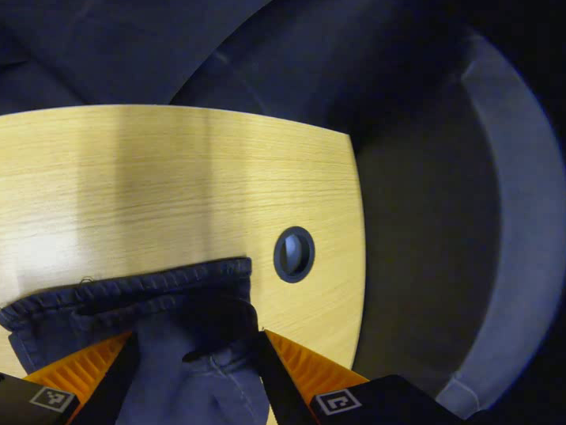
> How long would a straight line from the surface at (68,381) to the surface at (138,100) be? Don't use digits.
twenty-five inches
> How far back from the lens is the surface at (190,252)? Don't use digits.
eight inches
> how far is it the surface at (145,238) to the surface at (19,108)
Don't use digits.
thirty-four inches
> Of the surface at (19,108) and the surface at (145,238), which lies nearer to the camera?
the surface at (145,238)
